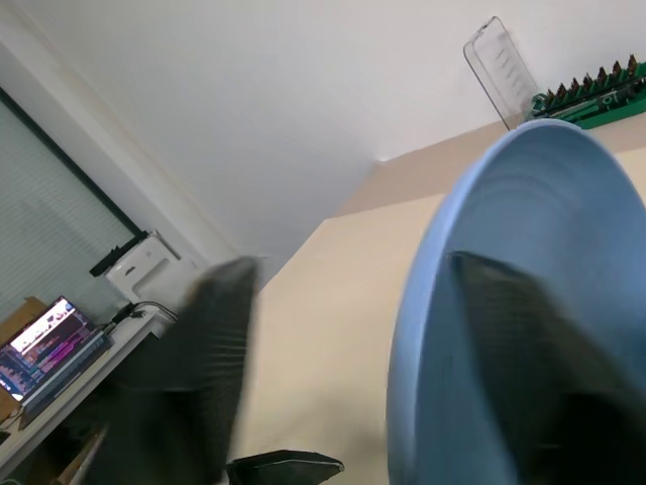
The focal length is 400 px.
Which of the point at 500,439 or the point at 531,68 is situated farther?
the point at 531,68

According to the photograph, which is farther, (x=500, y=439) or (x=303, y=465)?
(x=303, y=465)

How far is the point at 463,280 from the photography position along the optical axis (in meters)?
0.084

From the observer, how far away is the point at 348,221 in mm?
738

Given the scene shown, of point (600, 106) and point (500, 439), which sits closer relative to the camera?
point (500, 439)

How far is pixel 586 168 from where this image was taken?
0.524 feet

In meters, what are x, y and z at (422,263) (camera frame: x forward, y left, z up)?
(0.093, -0.024, -0.005)

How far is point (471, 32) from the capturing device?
1.975ft

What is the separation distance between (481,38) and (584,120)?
0.184 meters

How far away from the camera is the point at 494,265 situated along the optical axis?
0.280 feet

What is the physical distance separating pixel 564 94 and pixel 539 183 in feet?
1.601

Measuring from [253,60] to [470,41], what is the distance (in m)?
0.478

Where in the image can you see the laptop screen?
[54,338]

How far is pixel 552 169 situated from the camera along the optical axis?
154 millimetres

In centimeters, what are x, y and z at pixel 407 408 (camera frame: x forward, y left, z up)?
(8.1, -1.8, -3.4)

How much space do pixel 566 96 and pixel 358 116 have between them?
0.390m

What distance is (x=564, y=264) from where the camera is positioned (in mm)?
163

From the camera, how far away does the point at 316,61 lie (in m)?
0.782
